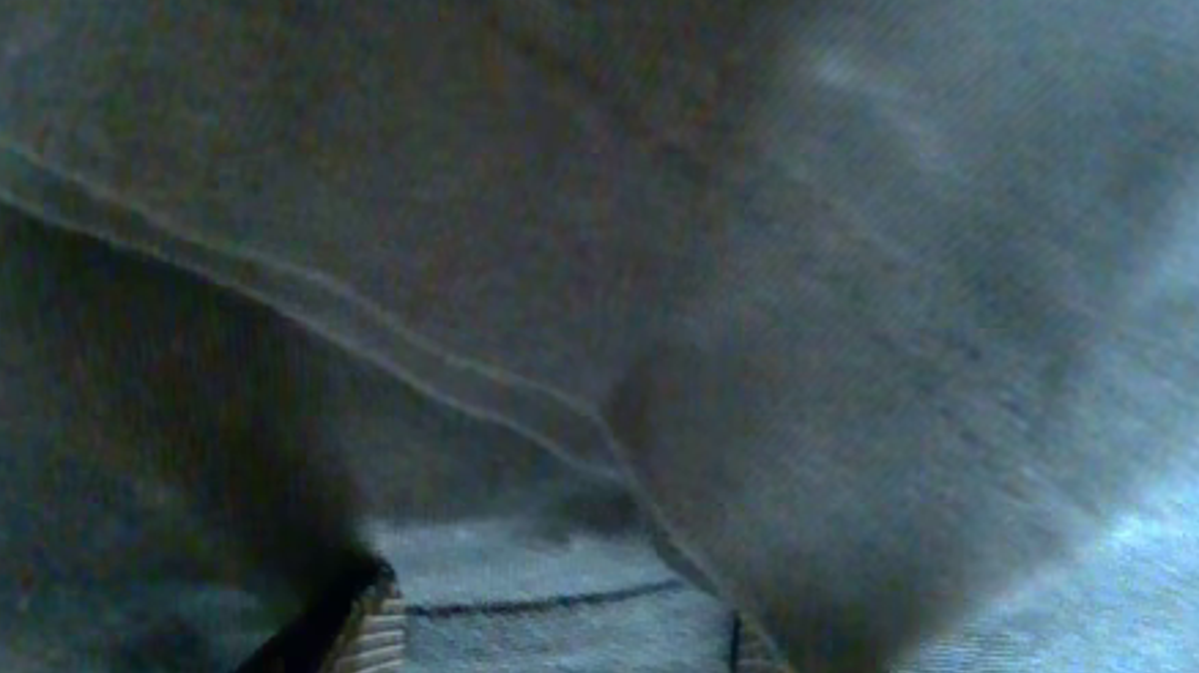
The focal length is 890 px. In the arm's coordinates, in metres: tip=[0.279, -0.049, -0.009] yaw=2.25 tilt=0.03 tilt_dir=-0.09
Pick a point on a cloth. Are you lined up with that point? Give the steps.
Cloth: at (822, 160)
Where the gripper would land: (563, 598)
Error right in the image ≈ 0.022 m
Error up in the image ≈ 0.049 m
Image right, in the arm's axes = (cos(yaw), sin(yaw)) = (cos(2.25), sin(2.25)) = (-0.628, 0.778)
Image up, in the arm's axes = (-sin(yaw), cos(yaw)) = (-0.778, -0.628)
Move = error right × image right + error up × image up = 0.022 × (-0.628, 0.778) + 0.049 × (-0.778, -0.628) = (-0.052, -0.014) m
Goal = tip + move = (0.279, -0.049) + (-0.052, -0.014) = (0.227, -0.063) m
Distance to move = √((-0.052)² + (-0.014)²) = 0.054 m
Lined up (within 0.02 m)? 0.054 ≥ 0.02, so no
